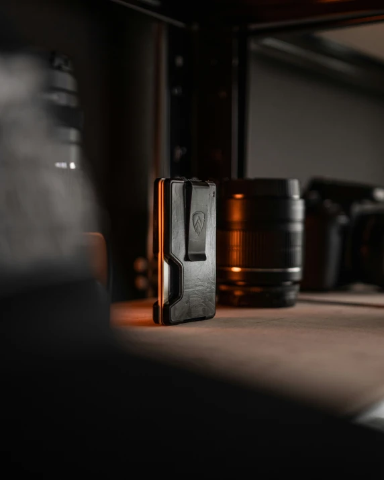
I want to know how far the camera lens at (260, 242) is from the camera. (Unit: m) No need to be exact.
0.73 meters
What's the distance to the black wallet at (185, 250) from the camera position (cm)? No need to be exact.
66 centimeters
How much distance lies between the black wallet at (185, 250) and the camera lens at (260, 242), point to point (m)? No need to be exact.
0.08 meters
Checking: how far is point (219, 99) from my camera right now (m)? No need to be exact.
0.82 meters
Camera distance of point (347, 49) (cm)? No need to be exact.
98 centimeters
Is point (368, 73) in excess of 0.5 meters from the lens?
yes
